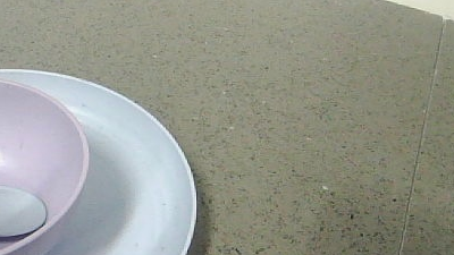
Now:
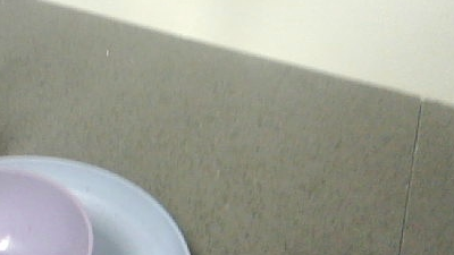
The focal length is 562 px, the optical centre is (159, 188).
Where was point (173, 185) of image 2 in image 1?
[175, 104]
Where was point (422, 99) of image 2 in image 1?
[444, 19]
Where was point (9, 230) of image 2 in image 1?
out of view
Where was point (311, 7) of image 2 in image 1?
out of view
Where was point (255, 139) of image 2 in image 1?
[265, 58]
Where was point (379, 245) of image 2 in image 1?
[392, 170]
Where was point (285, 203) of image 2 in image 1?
[294, 125]
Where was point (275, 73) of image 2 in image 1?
out of view
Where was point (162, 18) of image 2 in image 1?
out of view
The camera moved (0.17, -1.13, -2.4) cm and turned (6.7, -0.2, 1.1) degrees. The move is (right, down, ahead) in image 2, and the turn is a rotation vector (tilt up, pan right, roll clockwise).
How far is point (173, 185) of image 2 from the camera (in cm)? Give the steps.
Same point in image 1: (175, 104)
Lens distortion: small
With the camera's turn undone = (175, 104) rotated by (-6.7, 0.2, -1.1) degrees = (176, 170)
Parallax in y = 170 - 185 = -15 px
Pixels from centre = 170 - 188 = -18 px
Depth = (focal length * move down - pixels from centre * move ahead) / parallax = (562 * (-1.13) - (-18) * (-2.4)) / (-15) = (-635.06 - 43.2) / (-15) = -678.26 / (-15) = 45.2 cm
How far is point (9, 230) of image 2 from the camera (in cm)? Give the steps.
Same point in image 1: out of view, so can't triangulate
Estimated depth ≈ 36.6 cm
